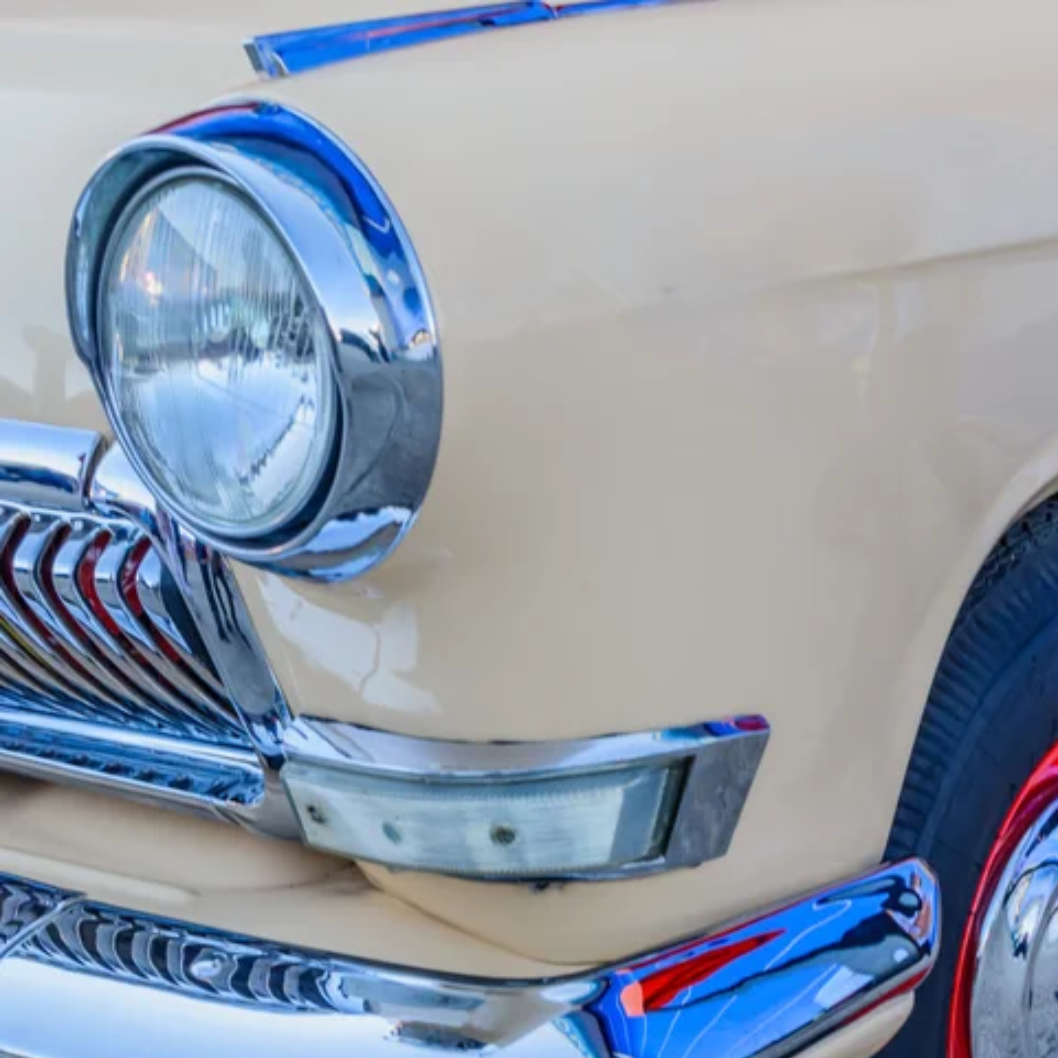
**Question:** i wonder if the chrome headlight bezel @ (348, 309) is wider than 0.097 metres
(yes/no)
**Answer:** Yes

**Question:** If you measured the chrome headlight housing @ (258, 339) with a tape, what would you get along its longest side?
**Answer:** 0.24 metres end to end.

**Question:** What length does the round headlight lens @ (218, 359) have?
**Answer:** About 0.18 metres, I think.

